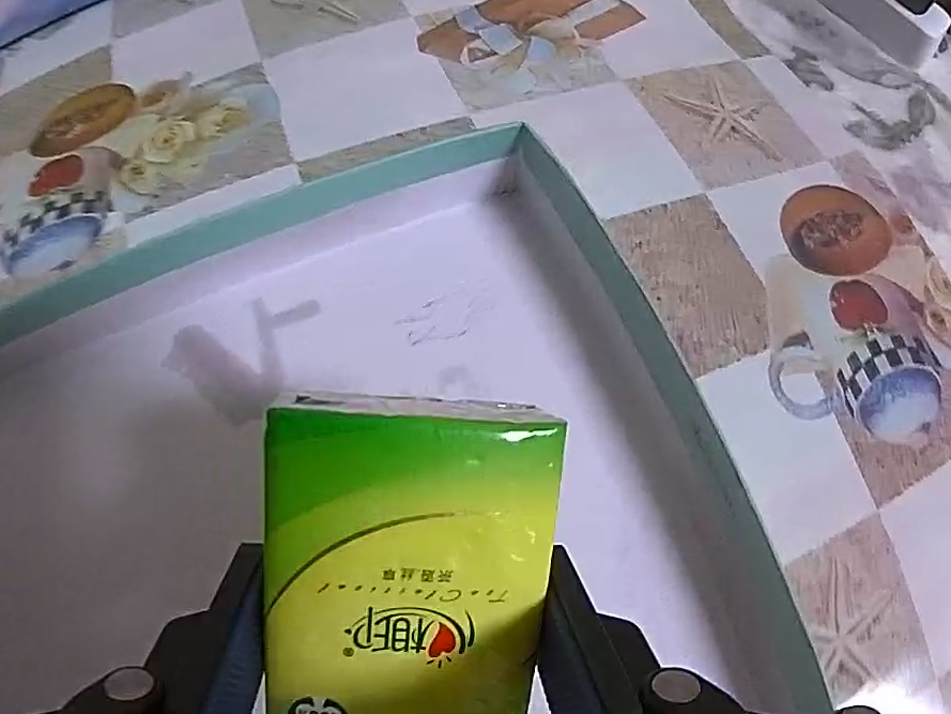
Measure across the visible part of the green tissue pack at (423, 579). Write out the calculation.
Physical span ≈ 4.5 cm
Opposite edges: (263, 574), (547, 583)
Apparent span = √((547 − 263)² + (583 − 574)²) = 284 px
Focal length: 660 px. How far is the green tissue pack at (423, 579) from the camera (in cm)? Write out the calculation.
Depth = focal length × physical span / apparent span = 660 × 4.5 / 284 = 10.5 cm
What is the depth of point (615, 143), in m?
0.22
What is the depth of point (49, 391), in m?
0.20
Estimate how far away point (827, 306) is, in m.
0.19
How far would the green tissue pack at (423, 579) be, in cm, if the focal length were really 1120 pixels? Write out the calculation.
Depth = focal length × physical span / apparent span = 1120 × 4.5 / 284 = 17.7 cm
